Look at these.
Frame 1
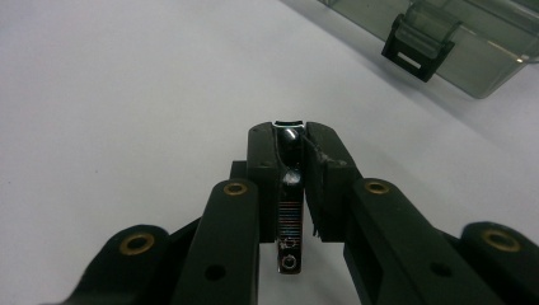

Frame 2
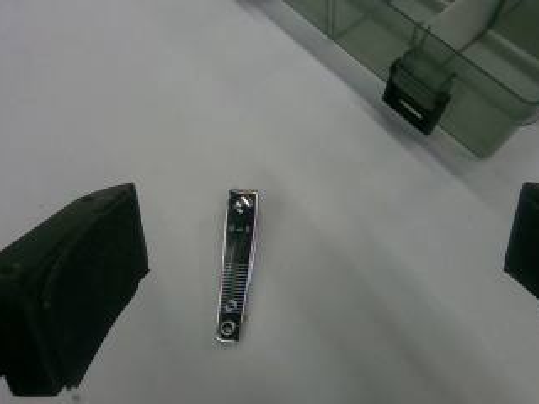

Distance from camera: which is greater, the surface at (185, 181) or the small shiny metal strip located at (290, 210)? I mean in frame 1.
surface at (185, 181)

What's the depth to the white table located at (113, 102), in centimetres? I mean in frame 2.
18.5

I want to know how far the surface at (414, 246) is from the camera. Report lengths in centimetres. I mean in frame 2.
14.1

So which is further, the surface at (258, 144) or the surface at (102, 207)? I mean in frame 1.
surface at (102, 207)

